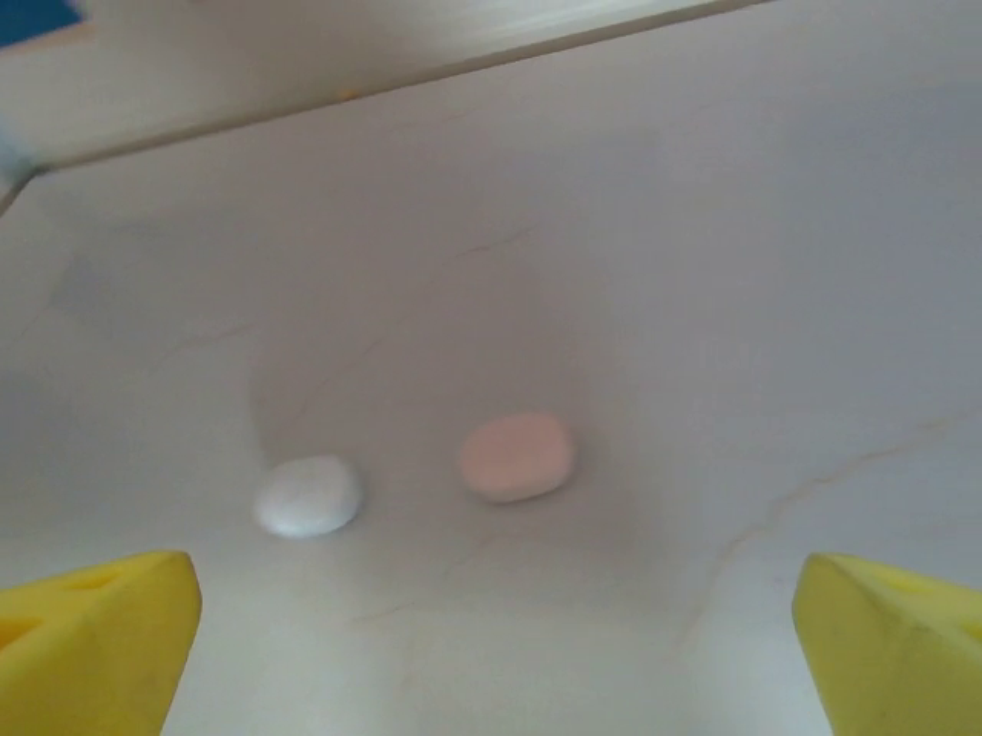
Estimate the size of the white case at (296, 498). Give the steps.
Actual span ≈ 6.6 cm
Edges: (254, 506), (363, 488)
Span in the image = √((363 - 254)² + (506 - 488)²) = 110 px
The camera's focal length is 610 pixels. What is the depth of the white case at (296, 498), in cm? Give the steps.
Distance from the camera = focal length · actual span / span in the image = 610 · 6.6 / 110 = 36.6 cm
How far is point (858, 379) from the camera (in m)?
0.293
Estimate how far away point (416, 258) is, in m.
0.447
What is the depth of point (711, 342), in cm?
33.1
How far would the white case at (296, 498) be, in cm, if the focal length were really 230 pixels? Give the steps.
Distance from the camera = focal length · actual span / span in the image = 230 · 6.6 / 110 = 13.8 cm
